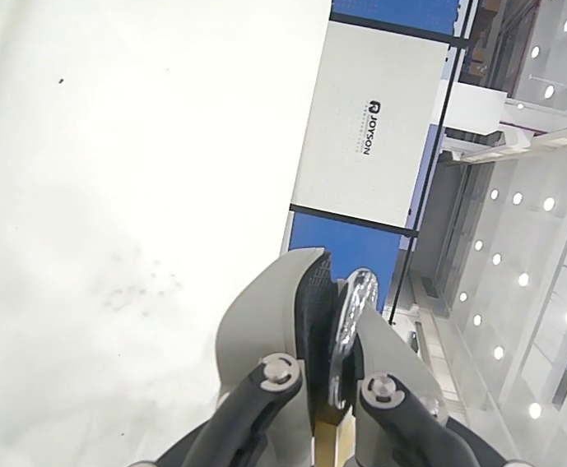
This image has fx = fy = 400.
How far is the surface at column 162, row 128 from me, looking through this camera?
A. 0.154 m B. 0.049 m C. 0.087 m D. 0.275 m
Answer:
D
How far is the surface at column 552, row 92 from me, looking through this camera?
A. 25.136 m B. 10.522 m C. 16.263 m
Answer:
B
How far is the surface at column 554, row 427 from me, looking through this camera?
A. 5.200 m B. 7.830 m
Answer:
B
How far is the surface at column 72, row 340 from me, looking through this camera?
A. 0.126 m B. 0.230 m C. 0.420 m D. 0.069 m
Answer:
B
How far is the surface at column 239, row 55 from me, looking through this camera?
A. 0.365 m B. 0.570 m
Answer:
A
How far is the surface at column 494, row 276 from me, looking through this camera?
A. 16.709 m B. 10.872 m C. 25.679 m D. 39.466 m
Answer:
B
